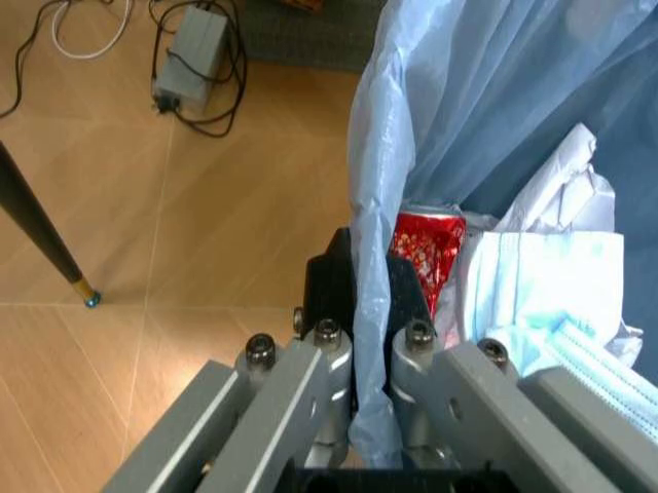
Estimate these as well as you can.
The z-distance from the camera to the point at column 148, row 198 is 0.87 metres.
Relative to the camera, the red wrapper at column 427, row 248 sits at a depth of 0.19 metres.
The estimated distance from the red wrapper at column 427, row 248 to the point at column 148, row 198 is 0.87 metres.
